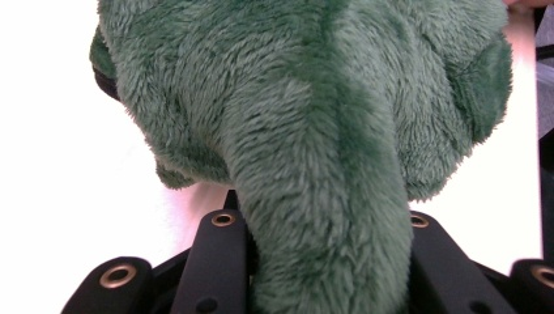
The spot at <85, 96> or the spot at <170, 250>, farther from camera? the spot at <85, 96>
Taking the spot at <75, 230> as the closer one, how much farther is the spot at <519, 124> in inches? 2.9 inches
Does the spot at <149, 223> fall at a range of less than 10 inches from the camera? yes
